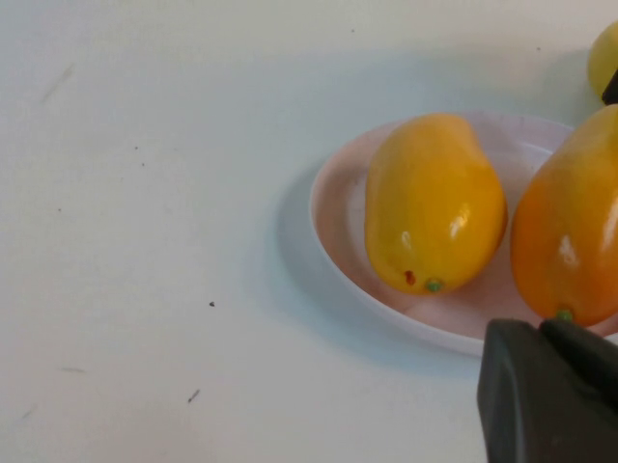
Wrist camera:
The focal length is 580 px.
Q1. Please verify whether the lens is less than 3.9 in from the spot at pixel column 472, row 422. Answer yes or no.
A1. No.

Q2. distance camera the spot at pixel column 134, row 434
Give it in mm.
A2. I'd estimate 238 mm.

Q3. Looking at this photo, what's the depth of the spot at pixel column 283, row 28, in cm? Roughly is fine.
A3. 53 cm, roughly.

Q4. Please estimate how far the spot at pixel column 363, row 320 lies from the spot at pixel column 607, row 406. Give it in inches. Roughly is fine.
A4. About 8 in, straight-line.

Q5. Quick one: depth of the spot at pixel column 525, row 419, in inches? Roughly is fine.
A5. Roughly 3 in from the viewpoint.

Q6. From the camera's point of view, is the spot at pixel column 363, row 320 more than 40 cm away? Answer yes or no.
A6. No.

